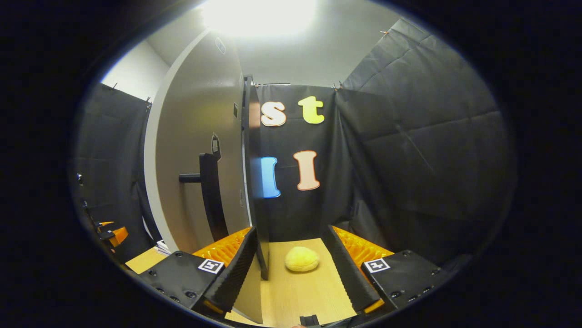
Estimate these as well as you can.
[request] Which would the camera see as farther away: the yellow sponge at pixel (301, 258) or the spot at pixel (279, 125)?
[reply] The spot at pixel (279, 125).
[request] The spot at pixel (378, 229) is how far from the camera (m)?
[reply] About 0.685 m.
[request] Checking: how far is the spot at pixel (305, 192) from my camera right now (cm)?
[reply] About 98.5 cm.
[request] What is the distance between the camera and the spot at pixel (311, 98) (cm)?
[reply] About 105.5 cm.
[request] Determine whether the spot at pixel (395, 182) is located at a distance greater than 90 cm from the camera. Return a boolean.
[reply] False
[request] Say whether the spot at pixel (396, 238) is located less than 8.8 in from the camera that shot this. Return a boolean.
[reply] False
